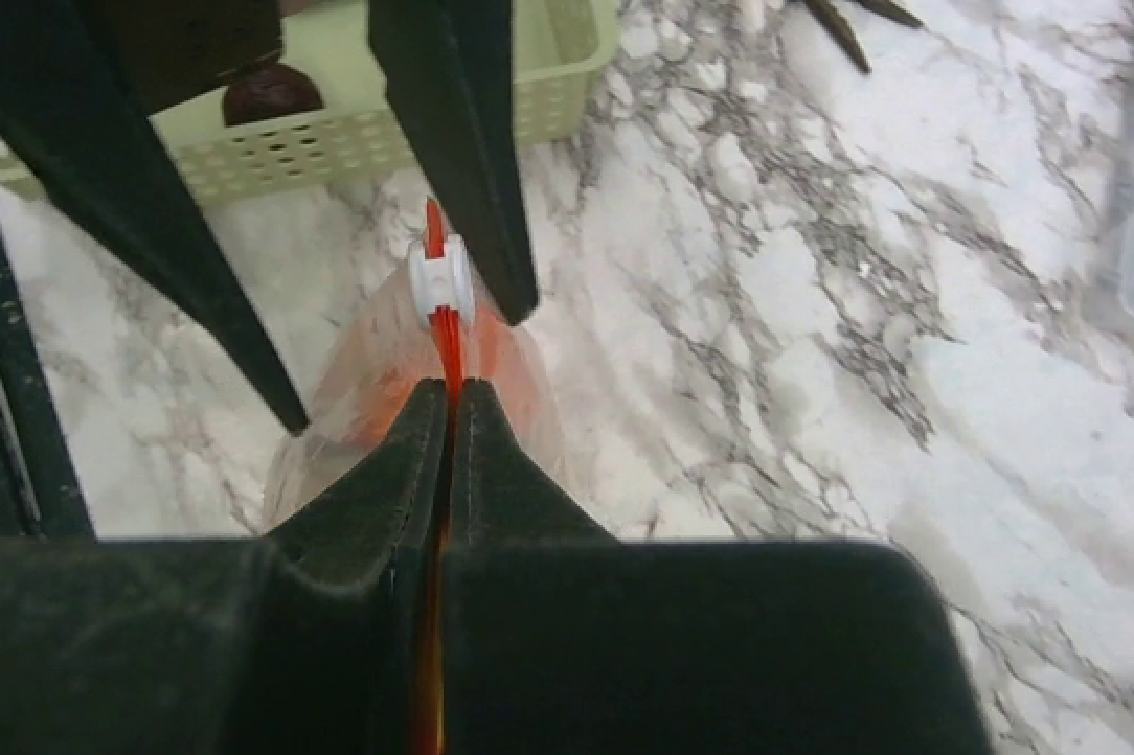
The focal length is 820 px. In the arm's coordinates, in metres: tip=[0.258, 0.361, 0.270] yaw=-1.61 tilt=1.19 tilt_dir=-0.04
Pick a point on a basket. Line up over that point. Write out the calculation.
Basket: at (350, 139)
Where the gripper would land: (490, 499)
Offset right in the image ≈ -0.062 m
Offset up in the image ≈ 0.162 m
Image right, in the arm's axes = (cos(yaw), sin(yaw)) = (cos(-1.61), sin(-1.61)) = (-0.039, -0.999)
Image up, in the arm's axes = (-sin(yaw), cos(yaw)) = (0.999, -0.039)
Move = offset right * image right + offset up * image up = -0.062 * (-0.039, -0.999) + 0.162 * (0.999, -0.039) = (0.164, 0.056) m
Target = tip + move = (0.258, 0.361) + (0.164, 0.056) = (0.422, 0.417) m
Length of the move = sqrt(0.164^2 + 0.056^2) = 0.173 m
Lined up already (within 0.02 m)? 0.173 >= 0.02, so no
